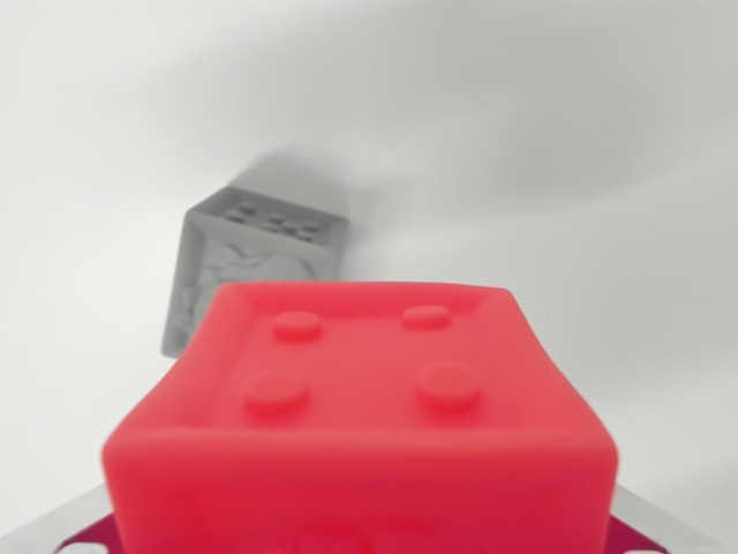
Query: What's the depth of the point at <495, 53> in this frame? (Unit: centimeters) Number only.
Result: 22.6
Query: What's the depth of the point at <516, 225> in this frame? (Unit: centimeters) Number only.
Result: 24.6
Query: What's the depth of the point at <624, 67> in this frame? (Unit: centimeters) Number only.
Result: 22.7
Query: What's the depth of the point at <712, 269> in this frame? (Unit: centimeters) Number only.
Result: 25.1
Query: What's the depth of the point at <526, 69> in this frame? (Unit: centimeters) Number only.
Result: 22.7
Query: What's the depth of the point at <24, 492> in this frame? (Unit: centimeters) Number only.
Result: 28.7
